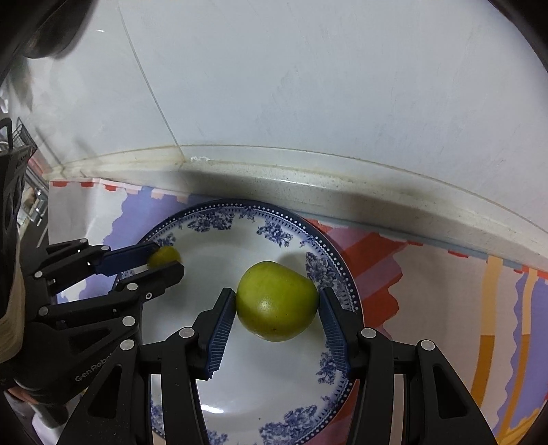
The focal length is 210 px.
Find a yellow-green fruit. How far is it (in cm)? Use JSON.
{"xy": [276, 302], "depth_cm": 10.2}
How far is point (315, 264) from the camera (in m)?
0.150
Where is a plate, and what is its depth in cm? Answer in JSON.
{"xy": [271, 393], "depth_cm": 11.3}
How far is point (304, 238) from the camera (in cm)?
16.0
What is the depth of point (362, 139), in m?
0.116
